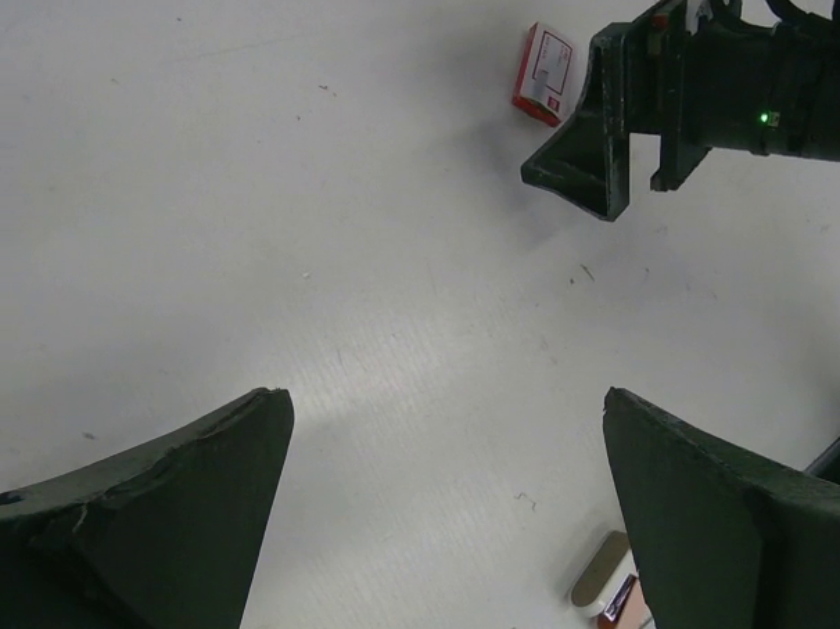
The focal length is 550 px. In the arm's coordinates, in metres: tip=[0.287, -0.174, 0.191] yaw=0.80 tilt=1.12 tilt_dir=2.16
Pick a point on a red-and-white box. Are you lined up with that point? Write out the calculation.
Red-and-white box: pixel (542, 90)
Spot straight below the gripper: (323, 421)
Offset right in the picture ≈ 0.142 m
Offset up in the picture ≈ 0.238 m
Picture right, in the arm's axes = (cos(yaw), sin(yaw)) = (cos(0.80), sin(0.80)) = (0.697, 0.717)
Picture up, in the arm's axes = (-sin(yaw), cos(yaw)) = (-0.717, 0.697)
Move = offset right × picture right + offset up × picture up = 0.142 × (0.697, 0.717) + 0.238 × (-0.717, 0.697) = (-0.072, 0.268) m
Target = tip + move = (0.287, -0.174) + (-0.072, 0.268) = (0.215, 0.094) m
Distance to move = √((-0.072)² + 0.268²) = 0.278 m
Lined up (within 0.02 m)? 0.278 ≥ 0.02, so no
